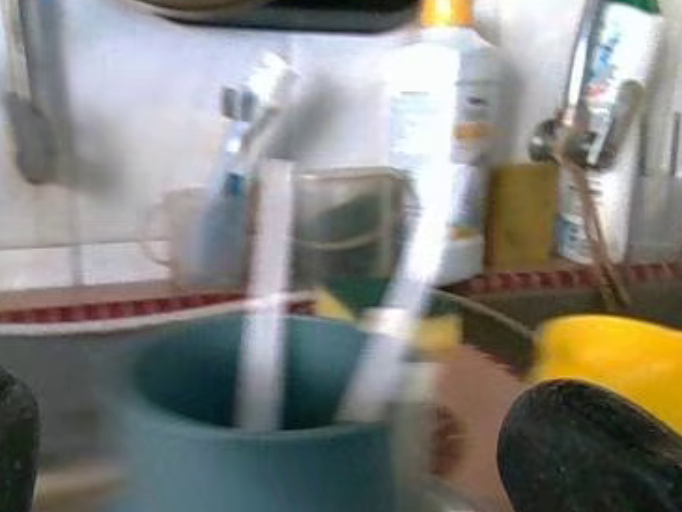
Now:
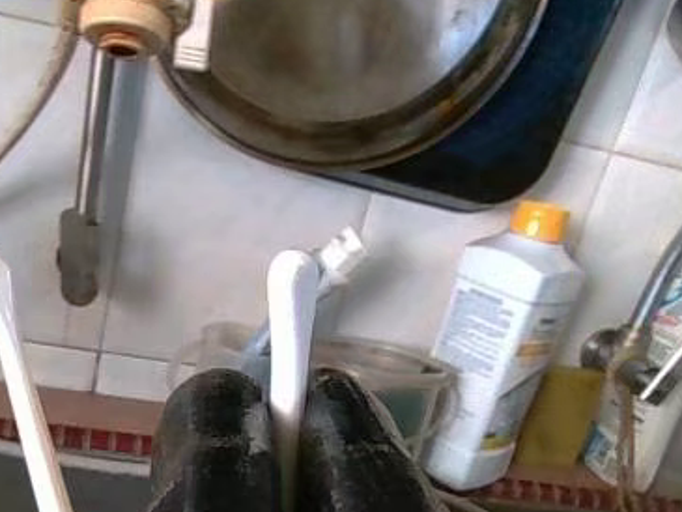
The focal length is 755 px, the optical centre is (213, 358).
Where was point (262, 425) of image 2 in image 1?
on the gripper
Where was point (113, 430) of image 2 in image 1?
[103, 302]
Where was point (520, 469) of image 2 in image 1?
[497, 267]
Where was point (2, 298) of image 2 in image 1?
moved
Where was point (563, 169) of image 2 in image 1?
out of view
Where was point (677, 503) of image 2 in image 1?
[655, 267]
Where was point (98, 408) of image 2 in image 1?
[86, 292]
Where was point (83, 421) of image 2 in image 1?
[74, 302]
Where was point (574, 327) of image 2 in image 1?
[515, 125]
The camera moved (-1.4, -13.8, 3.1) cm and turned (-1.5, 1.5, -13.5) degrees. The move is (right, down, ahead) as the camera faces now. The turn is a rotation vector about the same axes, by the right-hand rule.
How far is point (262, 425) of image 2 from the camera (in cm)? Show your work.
Match in image 1: it moves with the camera, so can't triangulate
Depth ≈ 8.4 cm
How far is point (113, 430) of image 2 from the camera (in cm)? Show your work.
Match in image 1: (103, 302)
Lens distortion: small
Without the rotation = (103, 302) rotated by (1.5, -1.5, 13.5) degrees = (101, 255)
Shift in y = 255 - 430 = -175 px
Pixels from centre = 255 - 358 = -103 px
Depth = (focal length × move down - pixels from centre × move ahead) / shift = (755 × (-13.8) - (-103) × 3.1) / (-175) = (-10419 - (-319.3)) / (-175) = -10099.7 / (-175) = 57.7 cm
